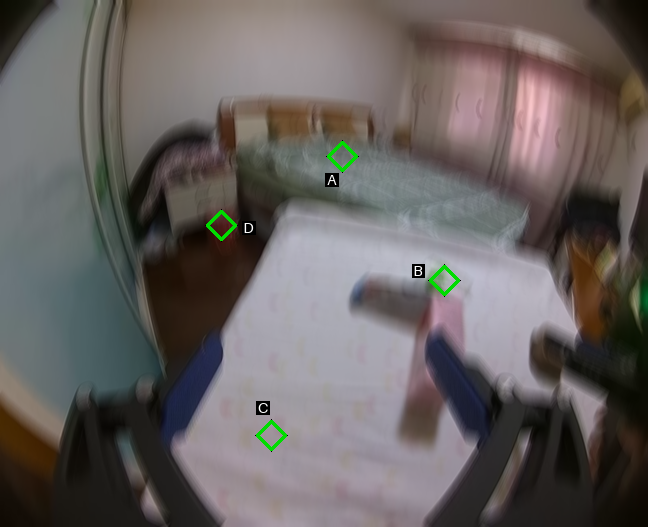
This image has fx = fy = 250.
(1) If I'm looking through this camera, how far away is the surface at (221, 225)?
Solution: 1.69m
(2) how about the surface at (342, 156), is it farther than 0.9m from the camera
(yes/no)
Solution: yes
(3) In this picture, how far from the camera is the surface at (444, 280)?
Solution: 0.29m
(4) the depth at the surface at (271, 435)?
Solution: 0.17m
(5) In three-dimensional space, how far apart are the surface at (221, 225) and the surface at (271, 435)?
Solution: 1.72m
